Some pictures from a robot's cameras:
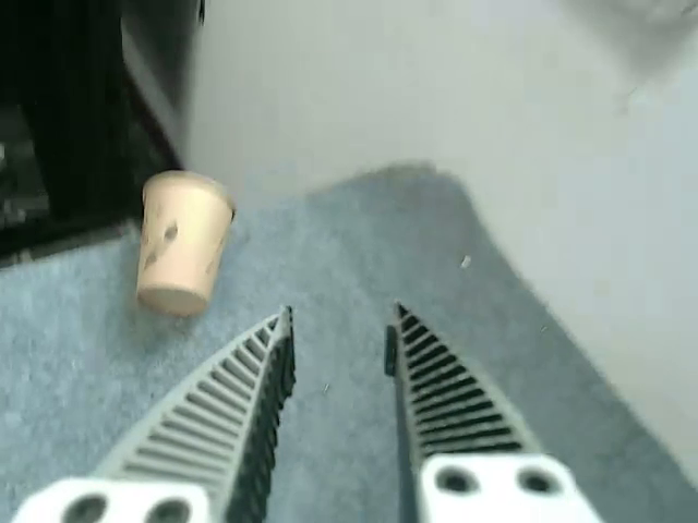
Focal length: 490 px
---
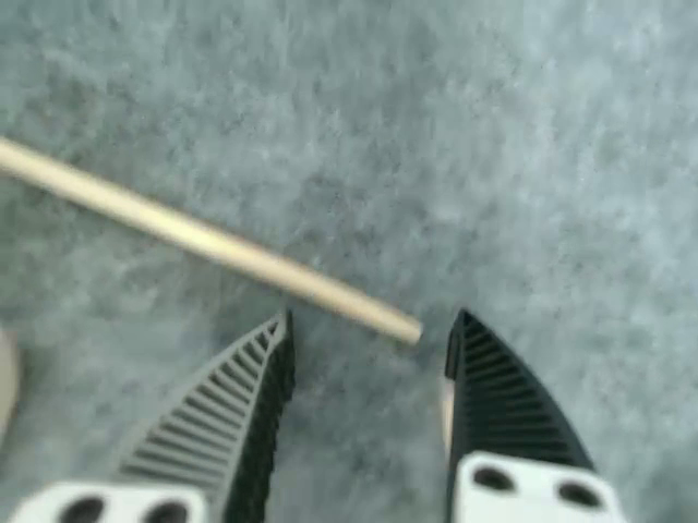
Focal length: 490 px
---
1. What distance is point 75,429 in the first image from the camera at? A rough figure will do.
around 13 in
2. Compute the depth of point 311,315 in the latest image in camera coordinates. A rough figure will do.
around 5 in
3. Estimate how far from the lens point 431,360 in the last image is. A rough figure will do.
around 5 in
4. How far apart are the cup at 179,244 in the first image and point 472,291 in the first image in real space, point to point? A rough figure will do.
around 11 in
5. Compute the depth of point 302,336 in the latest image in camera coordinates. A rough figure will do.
around 5 in
